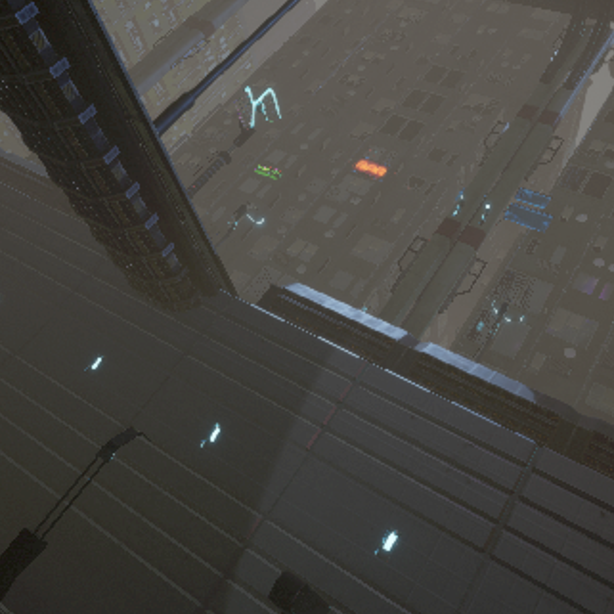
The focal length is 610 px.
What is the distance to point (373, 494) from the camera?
59.2 feet

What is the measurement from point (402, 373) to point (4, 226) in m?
19.0

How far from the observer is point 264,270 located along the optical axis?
1447 inches

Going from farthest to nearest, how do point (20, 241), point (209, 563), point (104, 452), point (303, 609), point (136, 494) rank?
point (20, 241)
point (136, 494)
point (209, 563)
point (104, 452)
point (303, 609)

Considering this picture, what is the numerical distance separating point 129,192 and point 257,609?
12.2 m

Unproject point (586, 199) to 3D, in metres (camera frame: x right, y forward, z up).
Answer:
(16.34, 34.68, 6.24)

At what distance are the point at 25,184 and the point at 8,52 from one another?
16.6 m

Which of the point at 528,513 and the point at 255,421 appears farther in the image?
the point at 255,421

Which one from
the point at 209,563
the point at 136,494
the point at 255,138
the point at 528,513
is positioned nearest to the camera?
the point at 528,513

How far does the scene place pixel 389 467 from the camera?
18.2 metres

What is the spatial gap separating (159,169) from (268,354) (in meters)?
7.03

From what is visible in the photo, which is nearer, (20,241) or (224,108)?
(20,241)

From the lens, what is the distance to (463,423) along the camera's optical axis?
18.5m

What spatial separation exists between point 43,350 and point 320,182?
78.0 ft

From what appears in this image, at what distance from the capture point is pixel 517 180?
29550 mm

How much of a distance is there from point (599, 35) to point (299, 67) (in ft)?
73.4

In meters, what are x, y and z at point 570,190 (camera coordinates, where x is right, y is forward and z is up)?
(15.64, 35.19, 6.88)

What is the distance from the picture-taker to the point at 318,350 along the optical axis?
21.0 m

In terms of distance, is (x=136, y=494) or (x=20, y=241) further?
(x=20, y=241)

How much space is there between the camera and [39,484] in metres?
20.3

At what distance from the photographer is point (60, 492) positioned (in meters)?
20.0

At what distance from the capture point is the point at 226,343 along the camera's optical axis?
72.4 ft

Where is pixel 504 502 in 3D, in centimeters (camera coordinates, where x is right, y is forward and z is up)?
(563, 1692, -556)
